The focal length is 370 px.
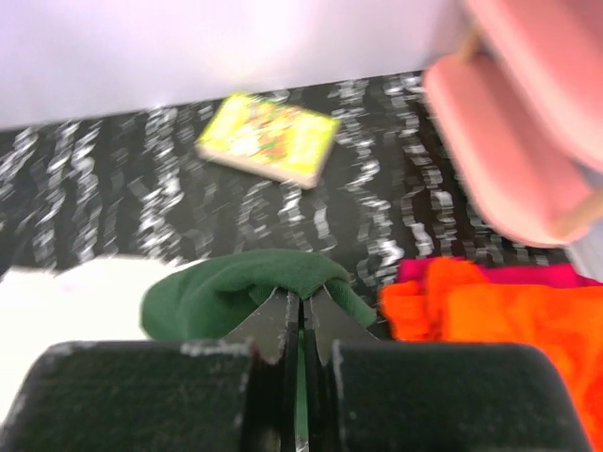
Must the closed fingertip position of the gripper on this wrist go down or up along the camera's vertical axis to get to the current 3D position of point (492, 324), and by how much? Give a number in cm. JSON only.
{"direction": "down", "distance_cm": 8.0}

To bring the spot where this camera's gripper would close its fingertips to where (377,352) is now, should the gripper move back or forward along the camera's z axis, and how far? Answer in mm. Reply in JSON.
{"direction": "back", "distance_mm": 116}

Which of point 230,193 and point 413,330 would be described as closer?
point 413,330

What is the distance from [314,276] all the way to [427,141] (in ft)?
1.88

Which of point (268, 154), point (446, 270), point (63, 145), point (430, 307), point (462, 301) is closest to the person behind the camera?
point (462, 301)

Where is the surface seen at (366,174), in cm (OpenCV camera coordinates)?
(10.1, -9.1, 60.4)

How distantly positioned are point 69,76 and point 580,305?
2.525ft

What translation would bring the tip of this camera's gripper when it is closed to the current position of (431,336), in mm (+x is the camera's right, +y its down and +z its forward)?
(146, 103, 273)

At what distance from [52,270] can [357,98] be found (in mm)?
574

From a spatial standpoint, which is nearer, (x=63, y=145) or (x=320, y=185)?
(x=320, y=185)

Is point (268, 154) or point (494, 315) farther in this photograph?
point (268, 154)

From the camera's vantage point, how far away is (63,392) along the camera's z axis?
31mm

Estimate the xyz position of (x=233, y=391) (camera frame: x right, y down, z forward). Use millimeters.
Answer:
(-6, 14, 32)

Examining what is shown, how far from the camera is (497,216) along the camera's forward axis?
53.0cm

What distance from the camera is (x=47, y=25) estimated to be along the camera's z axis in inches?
20.23

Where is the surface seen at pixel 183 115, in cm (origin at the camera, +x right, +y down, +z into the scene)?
(-22.1, -20.7, 66.4)

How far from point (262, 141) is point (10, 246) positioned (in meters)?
0.42

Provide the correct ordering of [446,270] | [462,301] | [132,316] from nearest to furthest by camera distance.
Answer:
[462,301]
[446,270]
[132,316]

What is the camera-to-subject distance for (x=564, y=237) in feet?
1.67

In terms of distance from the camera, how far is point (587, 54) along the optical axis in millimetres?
444

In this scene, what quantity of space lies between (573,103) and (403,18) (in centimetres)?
31.8

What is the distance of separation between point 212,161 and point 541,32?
1.638ft

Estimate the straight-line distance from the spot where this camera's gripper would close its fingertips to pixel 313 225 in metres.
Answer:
0.42

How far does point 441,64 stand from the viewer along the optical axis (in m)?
0.67

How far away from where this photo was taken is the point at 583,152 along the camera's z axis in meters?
0.38

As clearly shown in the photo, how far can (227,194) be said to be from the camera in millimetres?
590

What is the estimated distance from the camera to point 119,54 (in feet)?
1.87
